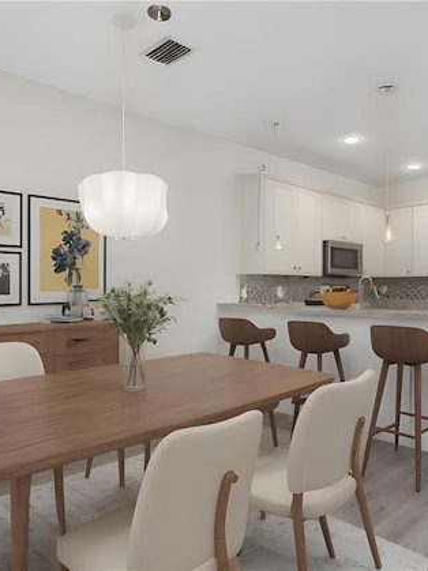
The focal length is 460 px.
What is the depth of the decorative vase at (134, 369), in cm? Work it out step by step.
Opposite edges: (137, 343), (134, 391)
Real size ~ 20.5 cm
Size in the image = sqrt((137 - 134)**2 + (391 - 343)**2) = 48 px
Distance from the camera = focal length * real size / size in the image = 460 * 20.5 / 48 = 196.5 cm
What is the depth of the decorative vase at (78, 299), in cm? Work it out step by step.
Opposite edges: (77, 283), (77, 318)
Real size ~ 25.7 cm
Size in the image = 318 - 283 = 35 px
Distance from the camera = focal length * real size / size in the image = 460 * 25.7 / 35 = 337.8 cm
